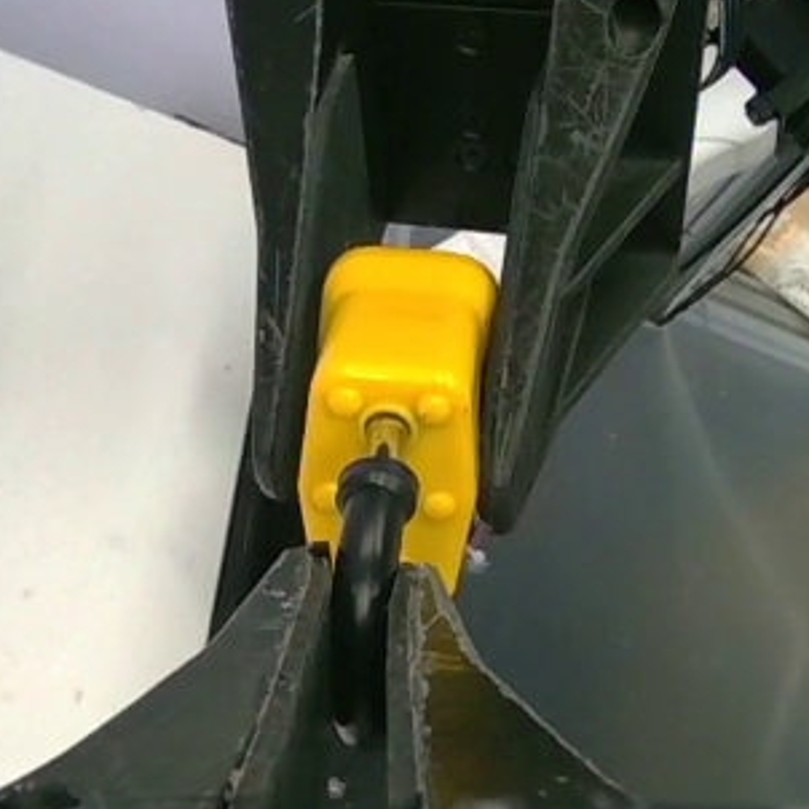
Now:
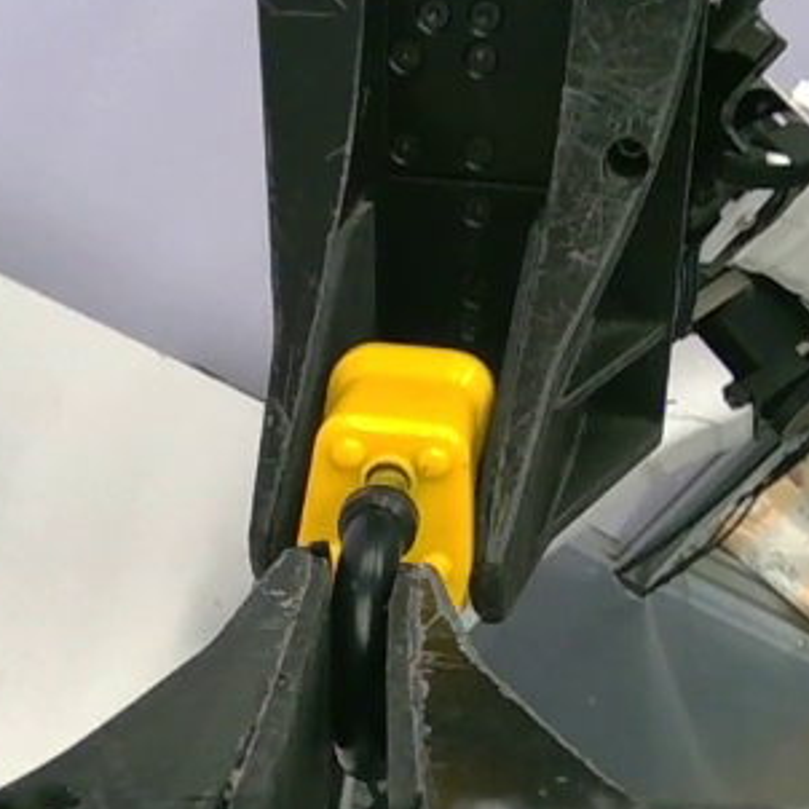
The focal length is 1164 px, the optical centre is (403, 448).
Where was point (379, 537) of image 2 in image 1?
moved
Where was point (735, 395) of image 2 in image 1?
[758, 110]
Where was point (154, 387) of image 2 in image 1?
[135, 143]
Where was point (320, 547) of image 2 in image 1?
moved
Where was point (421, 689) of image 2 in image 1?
on the gripper
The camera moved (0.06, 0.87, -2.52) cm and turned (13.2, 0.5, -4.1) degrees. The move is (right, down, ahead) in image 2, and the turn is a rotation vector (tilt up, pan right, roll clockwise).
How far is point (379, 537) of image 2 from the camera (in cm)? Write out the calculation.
Match in image 1: it moved, so can't triangulate
Depth by eye ≈ 14.5 cm
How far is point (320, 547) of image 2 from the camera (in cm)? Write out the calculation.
Match in image 1: it moved, so can't triangulate
Depth by eye ≈ 15.6 cm
